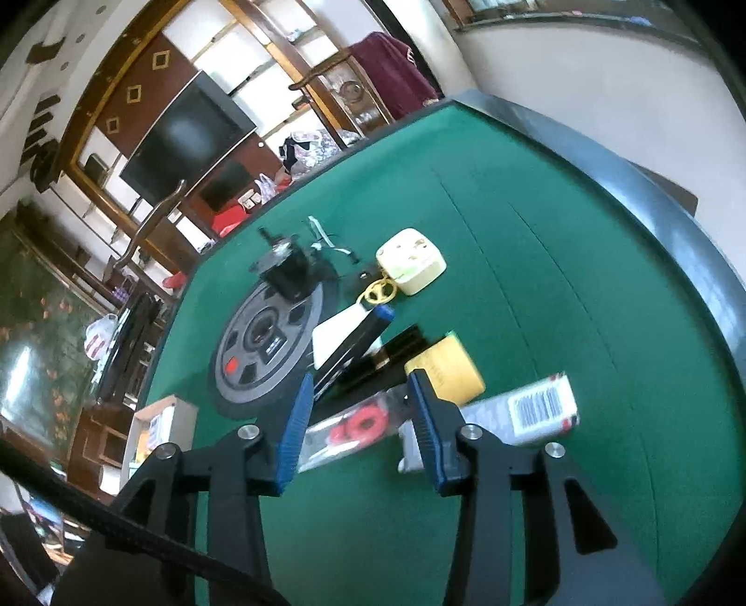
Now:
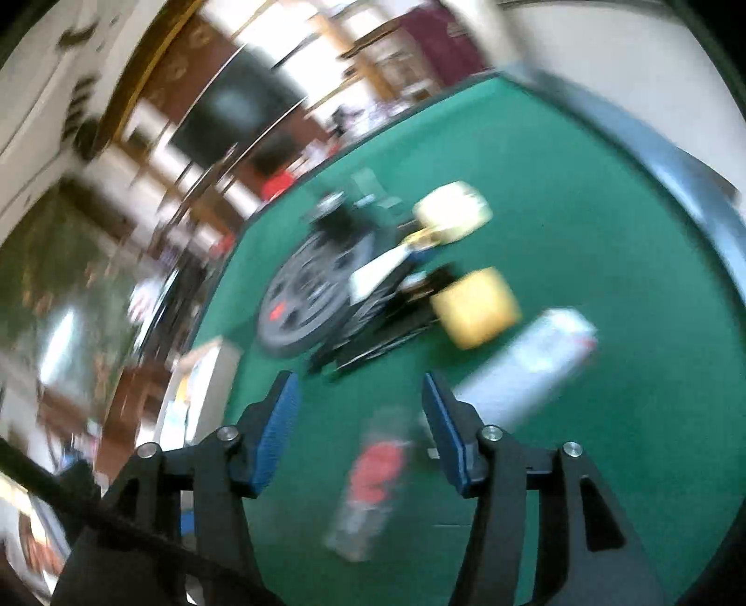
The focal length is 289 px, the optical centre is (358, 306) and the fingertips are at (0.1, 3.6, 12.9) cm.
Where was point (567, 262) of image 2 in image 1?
[538, 315]
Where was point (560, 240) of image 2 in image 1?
[529, 289]
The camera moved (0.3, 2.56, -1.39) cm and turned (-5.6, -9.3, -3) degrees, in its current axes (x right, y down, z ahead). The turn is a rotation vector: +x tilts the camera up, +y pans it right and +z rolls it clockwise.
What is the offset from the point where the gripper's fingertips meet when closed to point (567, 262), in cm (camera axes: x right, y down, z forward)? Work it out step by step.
In image 1: (538, 315)
Lens distortion: too large to triangulate
Depth ≈ 15.3 cm
Right of the camera ≈ 14.0 cm
Down from the camera ≈ -3.0 cm
Offset = (right, down, depth) - fingertips = (14.0, -3.0, 15.3) - (0.1, 3.6, 12.9) = (13.9, -6.6, 2.4) cm
Between the fingers? no
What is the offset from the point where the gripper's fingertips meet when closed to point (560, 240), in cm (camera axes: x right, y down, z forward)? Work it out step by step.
In image 1: (529, 289)
Lens distortion: too large to triangulate
Depth ≈ 16.3 cm
Right of the camera ≈ 14.3 cm
Down from the camera ≈ -4.7 cm
Offset = (right, down, depth) - fingertips = (14.3, -4.7, 16.3) - (0.1, 3.6, 12.9) = (14.2, -8.3, 3.4) cm
Between the fingers? no
